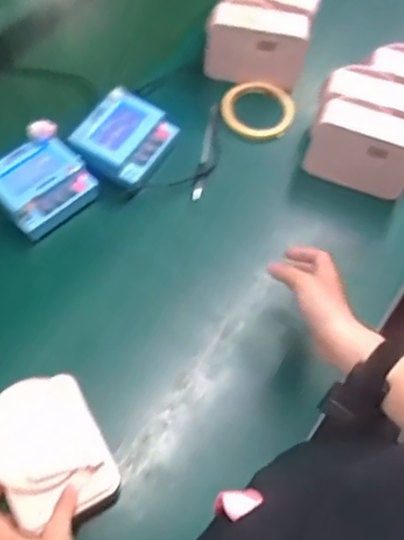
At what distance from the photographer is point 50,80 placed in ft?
2.828

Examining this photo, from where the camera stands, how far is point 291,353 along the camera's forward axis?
0.769m

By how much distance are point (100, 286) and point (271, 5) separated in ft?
1.394

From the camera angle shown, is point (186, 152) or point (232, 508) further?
point (186, 152)

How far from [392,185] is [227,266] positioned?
0.231 m

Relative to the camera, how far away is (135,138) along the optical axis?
2.577ft

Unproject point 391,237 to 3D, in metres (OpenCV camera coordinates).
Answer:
(0.242, -0.043, 0.806)

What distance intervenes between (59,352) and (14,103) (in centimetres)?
35.0

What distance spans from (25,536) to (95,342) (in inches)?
11.90

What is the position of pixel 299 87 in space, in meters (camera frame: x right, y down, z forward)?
(0.137, -0.258, 0.875)

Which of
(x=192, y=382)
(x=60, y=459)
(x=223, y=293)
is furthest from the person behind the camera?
(x=223, y=293)

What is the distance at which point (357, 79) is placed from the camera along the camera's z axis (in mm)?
766

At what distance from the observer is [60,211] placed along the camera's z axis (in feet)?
2.389

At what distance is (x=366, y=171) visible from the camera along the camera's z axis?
77.1cm

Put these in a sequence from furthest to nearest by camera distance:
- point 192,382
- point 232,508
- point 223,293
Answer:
point 223,293, point 192,382, point 232,508

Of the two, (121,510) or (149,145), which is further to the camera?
(149,145)

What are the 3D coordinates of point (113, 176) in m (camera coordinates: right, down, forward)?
(-0.109, -0.115, 0.756)

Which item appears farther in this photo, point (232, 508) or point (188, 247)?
point (188, 247)

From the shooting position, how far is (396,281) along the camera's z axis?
0.813 m

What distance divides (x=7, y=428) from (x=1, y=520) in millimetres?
80

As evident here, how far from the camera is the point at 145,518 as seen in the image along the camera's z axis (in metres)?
0.611

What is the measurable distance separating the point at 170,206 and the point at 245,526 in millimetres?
436

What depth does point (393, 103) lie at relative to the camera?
0.763 m
